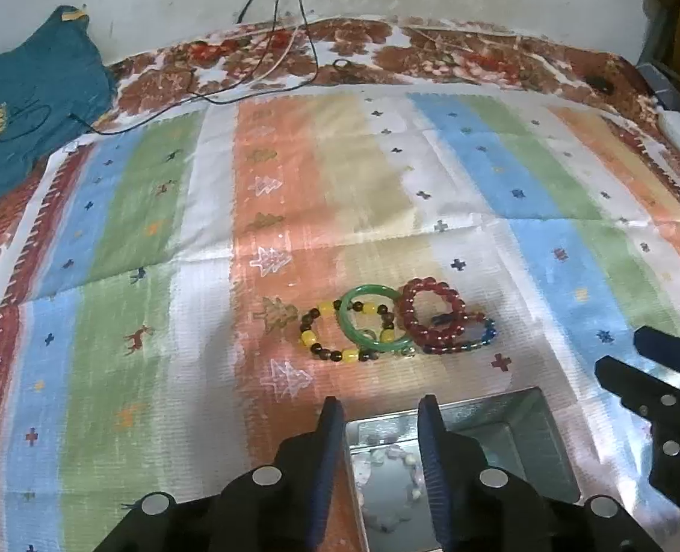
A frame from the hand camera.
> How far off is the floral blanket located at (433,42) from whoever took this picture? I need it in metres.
0.795 metres
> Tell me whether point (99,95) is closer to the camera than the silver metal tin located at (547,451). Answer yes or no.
no
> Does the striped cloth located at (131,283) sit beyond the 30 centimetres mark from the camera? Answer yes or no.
yes
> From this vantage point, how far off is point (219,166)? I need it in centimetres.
48.9 centimetres
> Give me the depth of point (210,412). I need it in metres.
0.270 metres
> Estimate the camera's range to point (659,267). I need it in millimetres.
390 millimetres
